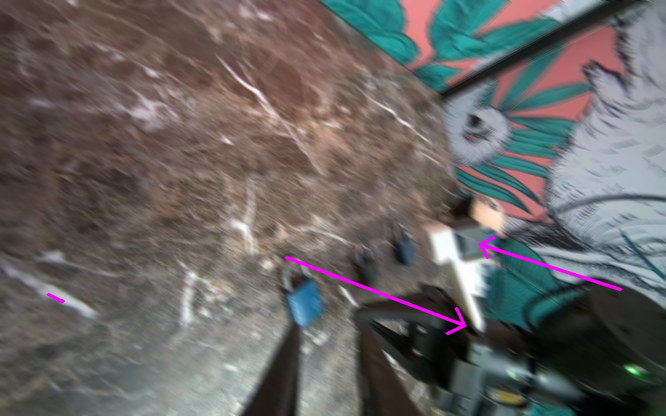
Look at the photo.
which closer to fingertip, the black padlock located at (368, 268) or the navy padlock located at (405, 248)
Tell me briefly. That's the black padlock.
